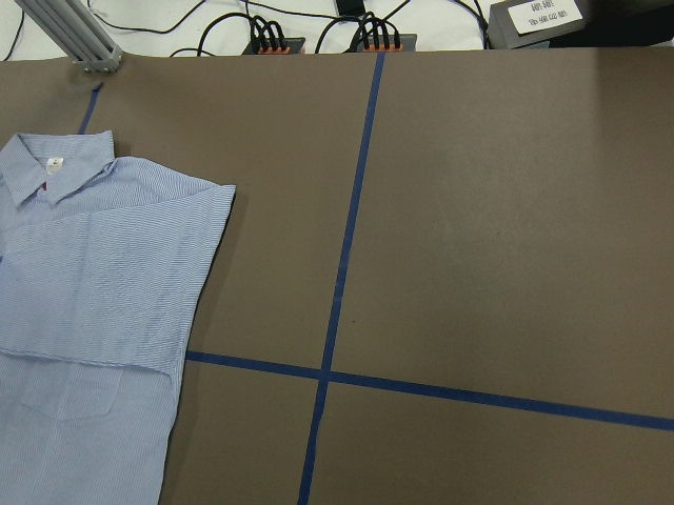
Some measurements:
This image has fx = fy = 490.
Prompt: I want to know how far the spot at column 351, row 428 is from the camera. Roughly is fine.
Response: About 46cm

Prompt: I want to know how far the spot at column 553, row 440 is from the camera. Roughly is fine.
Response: About 42cm

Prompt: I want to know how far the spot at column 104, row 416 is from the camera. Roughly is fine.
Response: About 51cm

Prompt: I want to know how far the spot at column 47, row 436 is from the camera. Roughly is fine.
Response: About 51cm

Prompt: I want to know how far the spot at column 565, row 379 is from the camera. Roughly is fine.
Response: About 44cm

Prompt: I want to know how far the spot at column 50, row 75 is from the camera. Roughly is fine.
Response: About 72cm

